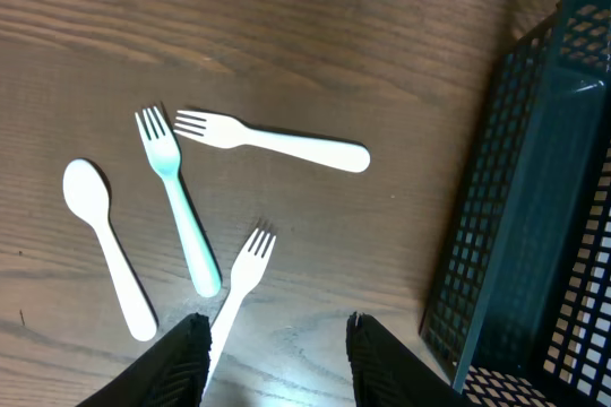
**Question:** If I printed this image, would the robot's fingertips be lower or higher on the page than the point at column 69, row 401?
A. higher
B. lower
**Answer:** A. higher

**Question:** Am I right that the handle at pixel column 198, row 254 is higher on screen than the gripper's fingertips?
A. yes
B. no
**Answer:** A. yes

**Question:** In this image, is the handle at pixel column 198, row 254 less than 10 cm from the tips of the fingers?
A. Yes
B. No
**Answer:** B. No

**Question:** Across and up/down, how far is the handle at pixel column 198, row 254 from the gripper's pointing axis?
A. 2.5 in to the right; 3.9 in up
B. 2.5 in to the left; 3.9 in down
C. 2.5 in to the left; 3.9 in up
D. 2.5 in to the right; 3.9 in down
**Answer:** B. 2.5 in to the left; 3.9 in down

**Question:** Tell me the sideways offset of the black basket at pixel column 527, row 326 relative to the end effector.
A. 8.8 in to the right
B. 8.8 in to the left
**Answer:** A. 8.8 in to the right

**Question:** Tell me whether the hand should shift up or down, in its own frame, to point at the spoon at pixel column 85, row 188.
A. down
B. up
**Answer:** A. down

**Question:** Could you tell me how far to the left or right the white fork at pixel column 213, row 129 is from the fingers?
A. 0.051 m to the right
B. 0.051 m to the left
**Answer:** B. 0.051 m to the left

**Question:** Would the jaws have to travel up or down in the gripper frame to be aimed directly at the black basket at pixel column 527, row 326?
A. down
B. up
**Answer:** A. down

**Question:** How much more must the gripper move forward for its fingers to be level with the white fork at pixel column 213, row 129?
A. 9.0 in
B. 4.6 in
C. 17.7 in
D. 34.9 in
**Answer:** A. 9.0 in

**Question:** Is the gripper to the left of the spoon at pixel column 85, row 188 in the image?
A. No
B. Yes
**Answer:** A. No

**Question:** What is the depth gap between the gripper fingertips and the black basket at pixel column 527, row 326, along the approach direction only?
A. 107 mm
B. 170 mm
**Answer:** B. 170 mm

